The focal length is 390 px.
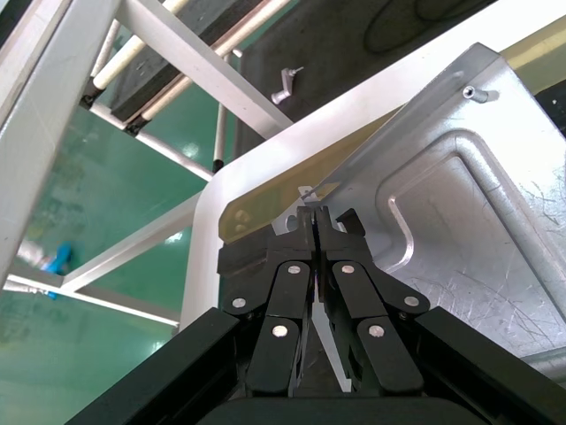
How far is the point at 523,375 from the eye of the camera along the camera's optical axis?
0.261 ft

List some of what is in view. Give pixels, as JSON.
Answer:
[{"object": "bracket", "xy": [481, 230]}]

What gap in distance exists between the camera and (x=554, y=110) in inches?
7.37

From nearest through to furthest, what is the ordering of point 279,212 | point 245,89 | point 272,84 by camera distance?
1. point 279,212
2. point 245,89
3. point 272,84

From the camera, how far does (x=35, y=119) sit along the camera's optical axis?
0.226 meters

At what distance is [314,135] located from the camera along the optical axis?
35.8 centimetres

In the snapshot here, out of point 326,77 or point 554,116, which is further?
point 326,77

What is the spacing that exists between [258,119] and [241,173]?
0.290 feet

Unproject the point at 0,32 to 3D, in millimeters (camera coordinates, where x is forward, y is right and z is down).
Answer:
(242, -175, -112)

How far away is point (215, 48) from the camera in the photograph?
0.700m

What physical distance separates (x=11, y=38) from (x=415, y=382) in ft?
0.952

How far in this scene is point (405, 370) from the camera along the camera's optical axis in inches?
3.20

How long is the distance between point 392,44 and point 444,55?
0.648m

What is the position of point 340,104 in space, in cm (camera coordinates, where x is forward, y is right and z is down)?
(35.4, 5.3, -10.0)

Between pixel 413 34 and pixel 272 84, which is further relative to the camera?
pixel 272 84

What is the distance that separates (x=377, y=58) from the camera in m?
0.890

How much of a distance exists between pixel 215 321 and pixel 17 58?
0.229 meters

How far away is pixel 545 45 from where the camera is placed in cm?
20.6
